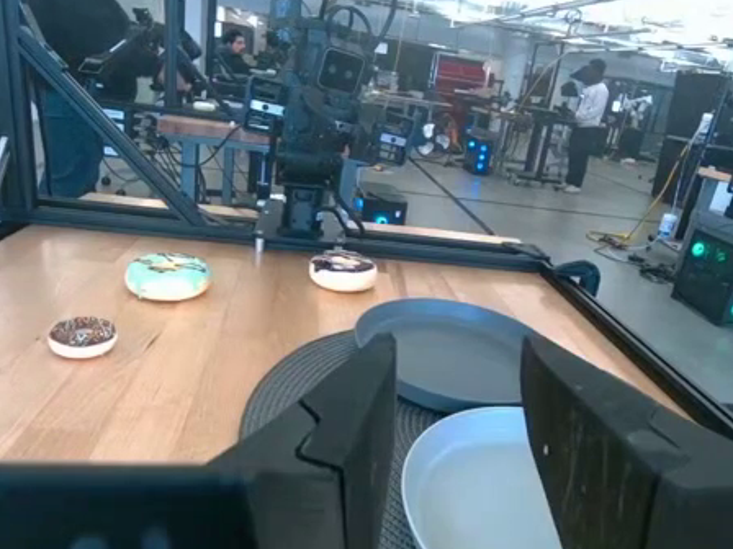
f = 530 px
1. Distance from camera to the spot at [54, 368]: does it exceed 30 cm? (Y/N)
Y.
